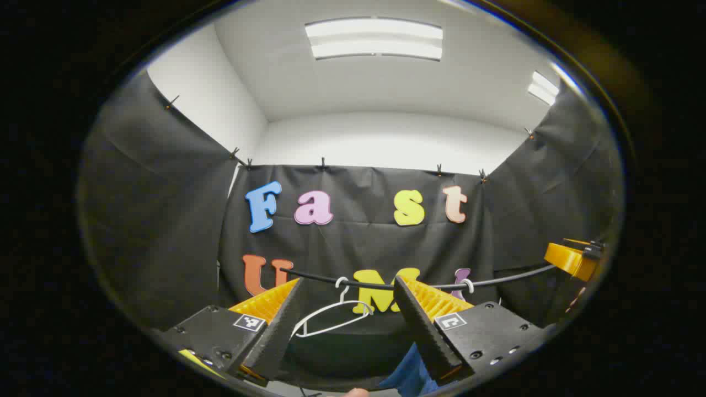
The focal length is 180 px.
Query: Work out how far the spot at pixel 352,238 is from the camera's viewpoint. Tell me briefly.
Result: 84.4 cm, roughly.
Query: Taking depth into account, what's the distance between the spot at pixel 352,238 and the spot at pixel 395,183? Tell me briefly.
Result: Best guess: 42.6 cm.
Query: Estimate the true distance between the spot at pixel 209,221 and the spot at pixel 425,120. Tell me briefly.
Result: Close to 237.5 cm.
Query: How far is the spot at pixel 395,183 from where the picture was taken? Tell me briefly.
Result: Around 97.4 cm.
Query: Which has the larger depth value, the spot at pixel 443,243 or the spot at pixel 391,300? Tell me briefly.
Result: The spot at pixel 443,243 is the farther one.
